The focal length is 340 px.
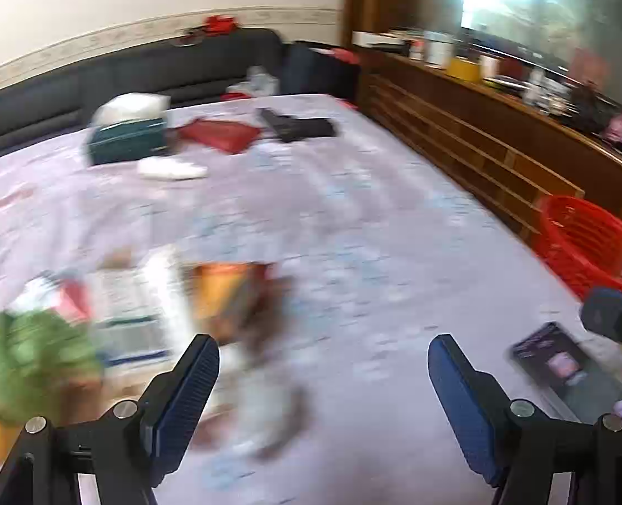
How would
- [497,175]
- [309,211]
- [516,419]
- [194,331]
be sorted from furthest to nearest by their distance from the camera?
[497,175] > [309,211] > [194,331] > [516,419]

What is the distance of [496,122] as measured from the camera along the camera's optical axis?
0.72m

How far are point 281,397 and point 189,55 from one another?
5.109 ft

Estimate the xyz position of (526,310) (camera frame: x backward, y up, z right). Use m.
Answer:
(-0.277, -0.056, 0.206)

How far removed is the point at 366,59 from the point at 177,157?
110.0cm

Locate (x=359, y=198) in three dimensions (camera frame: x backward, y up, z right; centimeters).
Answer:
(-41.1, 6.5, 5.9)

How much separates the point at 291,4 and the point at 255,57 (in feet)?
1.45

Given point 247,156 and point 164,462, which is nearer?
point 164,462

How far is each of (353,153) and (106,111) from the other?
0.42 metres

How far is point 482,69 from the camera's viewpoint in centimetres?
75.7

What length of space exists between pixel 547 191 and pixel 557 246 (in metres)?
0.45

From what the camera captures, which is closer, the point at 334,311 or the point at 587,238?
the point at 334,311

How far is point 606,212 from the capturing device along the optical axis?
0.37 m

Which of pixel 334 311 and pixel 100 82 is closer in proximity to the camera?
pixel 334 311

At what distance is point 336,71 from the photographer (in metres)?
1.29

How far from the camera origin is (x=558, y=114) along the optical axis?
0.54 m

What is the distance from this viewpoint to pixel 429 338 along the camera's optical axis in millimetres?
258

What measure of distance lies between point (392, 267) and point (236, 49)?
1.47 metres

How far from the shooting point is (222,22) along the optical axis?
1.35 m

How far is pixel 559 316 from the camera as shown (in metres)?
0.27

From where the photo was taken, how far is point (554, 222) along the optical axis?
40.6 centimetres

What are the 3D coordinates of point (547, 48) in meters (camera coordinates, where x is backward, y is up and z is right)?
(-0.630, 0.552, 0.633)

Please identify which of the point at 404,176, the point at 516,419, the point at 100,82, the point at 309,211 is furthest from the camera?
the point at 100,82
